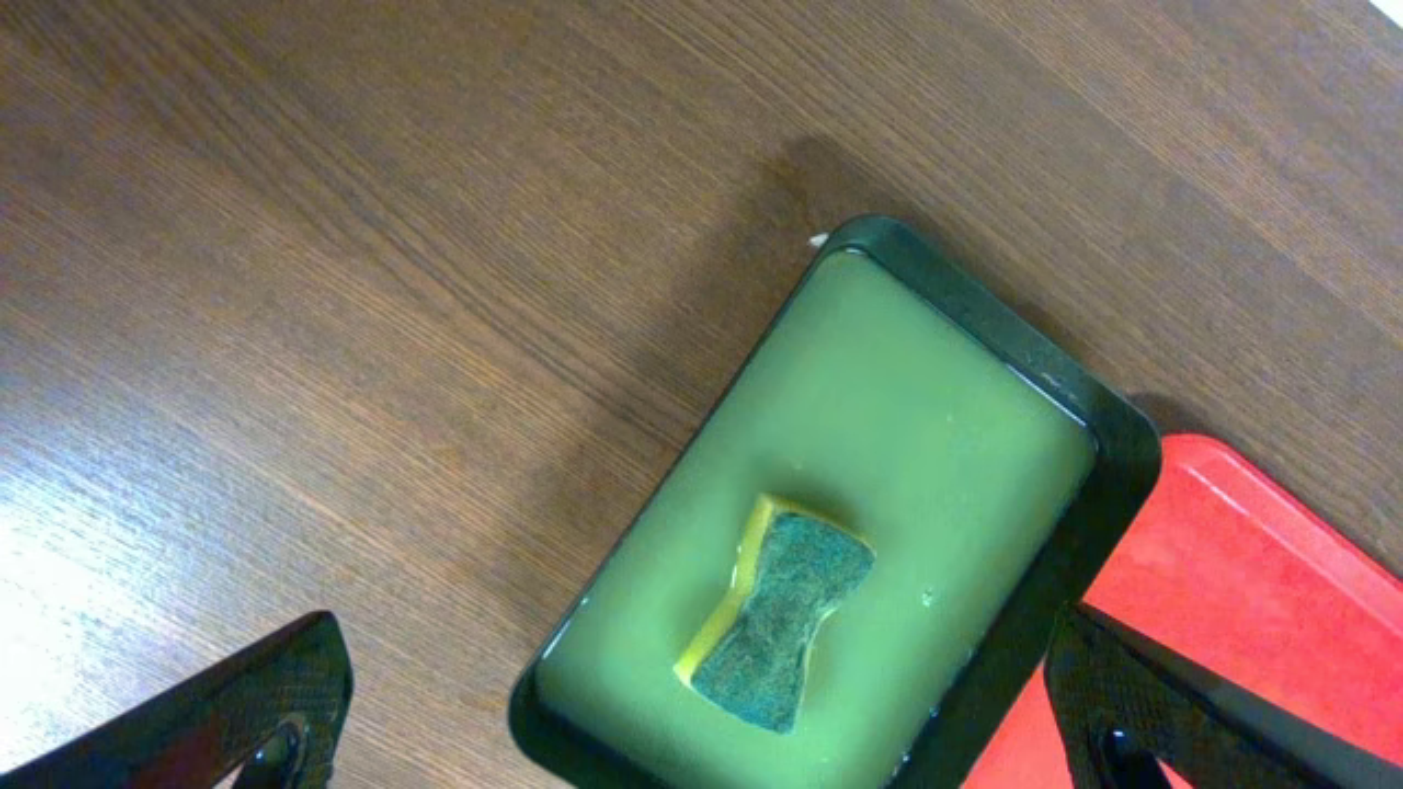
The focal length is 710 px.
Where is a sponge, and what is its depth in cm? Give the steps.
Pixel: (805, 562)
Edge pixels: (728, 709), (824, 517)
Apparent size = √((824 − 728)² + (709 − 517)²) = 215 px
Physical size ≈ 9.5 cm
Distance from the camera = focal length × physical size ÷ apparent size = 710 × 9.5 ÷ 215 = 31.4 cm
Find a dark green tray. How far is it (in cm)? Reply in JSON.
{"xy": [566, 752], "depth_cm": 30.8}
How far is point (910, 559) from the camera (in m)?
0.342
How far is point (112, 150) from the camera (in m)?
0.300
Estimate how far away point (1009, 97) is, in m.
0.361
